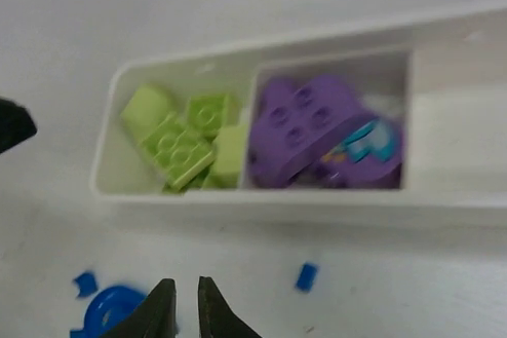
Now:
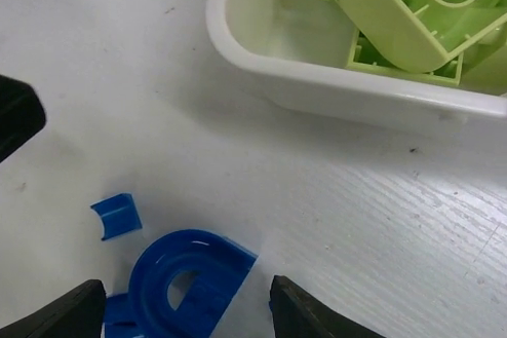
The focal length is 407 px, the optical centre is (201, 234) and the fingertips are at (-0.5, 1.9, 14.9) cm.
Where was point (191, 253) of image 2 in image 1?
[115, 298]
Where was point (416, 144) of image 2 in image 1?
[222, 224]
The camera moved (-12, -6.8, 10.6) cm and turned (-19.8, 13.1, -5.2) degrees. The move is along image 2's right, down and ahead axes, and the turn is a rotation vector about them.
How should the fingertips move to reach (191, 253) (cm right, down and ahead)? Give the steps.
Match in image 1: (115, 298)
Lens distortion: small
With the camera's turn undone = (115, 298) rotated by (19.8, -13.1, 5.2) degrees = (9, 141)
Shift in x = 9 - 191 = -182 px
Pixels from centre = 9 - 201 = -192 px
Depth = (focal length × move right - pixels from centre × move ahead) / shift = (407 × (-12) - (-192) × 10.6) / (-182) = (-4884 - (-2035.2)) / (-182) = -2848.8 / (-182) = 15.7 cm
Right of the camera = (x - centre x) × depth / focal length = (191 - 201) × 15.7 / 407 = -0.4 cm
Down from the camera = (y - centre y) × depth / focal length = (253 - 234) × 15.7 / 407 = 0.7 cm
From the fingertips = (right, down, depth) - fingertips = (-0.4, 0.7, 15.7) - (-0.5, 1.9, 14.9) = (0.1, -1.2, 0.8) cm
Between the fingers? maybe
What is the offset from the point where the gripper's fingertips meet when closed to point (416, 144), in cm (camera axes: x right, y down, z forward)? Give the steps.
Match in image 1: (222, 224)
Lens distortion: small
With the camera's turn undone = (222, 224) rotated by (19.8, -13.1, 5.2) degrees = (133, 72)
Shift in x = 133 - 416 = -283 px
Pixels from centre = 133 - 201 = -68 px
Depth = (focal length × move right - pixels from centre × move ahead) / shift = (407 × (-12) - (-68) × 10.6) / (-283) = (-4884 - (-720.8)) / (-283) = -4163.2 / (-283) = 14.7 cm
Right of the camera = (x - centre x) × depth / focal length = (416 - 201) × 14.7 / 407 = 7.8 cm
Down from the camera = (y - centre y) × depth / focal length = (144 - 234) × 14.7 / 407 = -3.3 cm
From the fingertips = (right, down, depth) - fingertips = (7.8, -3.3, 14.7) - (-0.5, 1.9, 14.9) = (8.3, -5.2, -0.2) cm
Between the fingers? no
